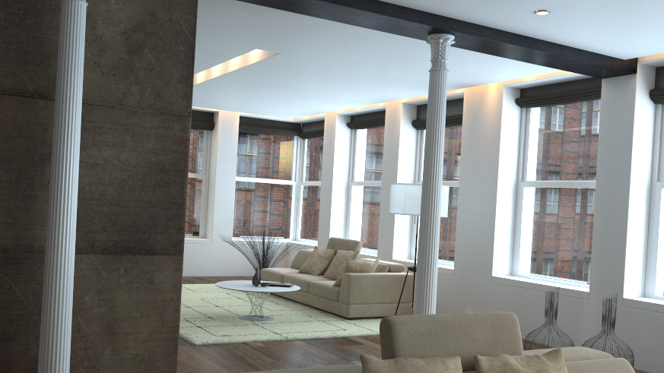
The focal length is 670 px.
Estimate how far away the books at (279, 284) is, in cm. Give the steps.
Opposite edges: (266, 283), (292, 285)
Physical size ≈ 32.6 cm
Apparent size = √((292 - 266)² + (285 - 283)²) = 26 px
Depth = focal length × physical size / apparent size = 670 × 32.6 / 26 = 840.1 cm
